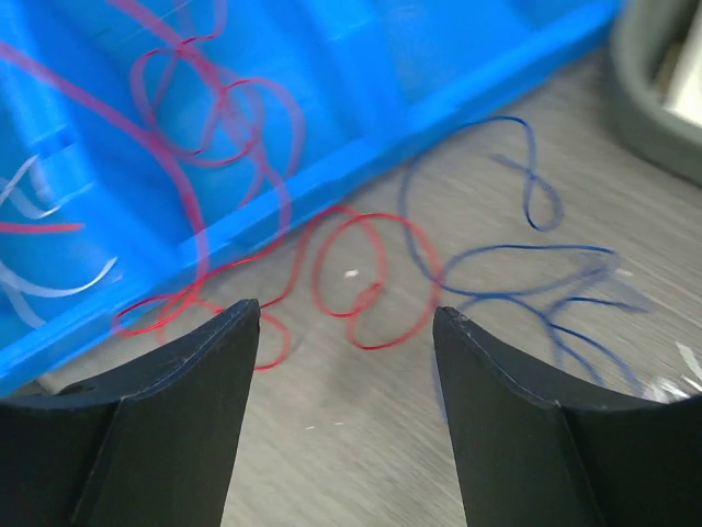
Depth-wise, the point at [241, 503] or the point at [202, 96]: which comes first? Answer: Pretty sure it's the point at [241, 503].
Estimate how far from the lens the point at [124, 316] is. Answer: Around 26.4 centimeters.
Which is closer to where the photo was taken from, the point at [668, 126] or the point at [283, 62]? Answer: Closer: the point at [668, 126]
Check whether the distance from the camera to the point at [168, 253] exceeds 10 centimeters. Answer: yes
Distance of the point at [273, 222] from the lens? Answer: 25.8 centimeters, roughly.
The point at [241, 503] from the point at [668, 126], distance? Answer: Just about 32.6 centimeters.
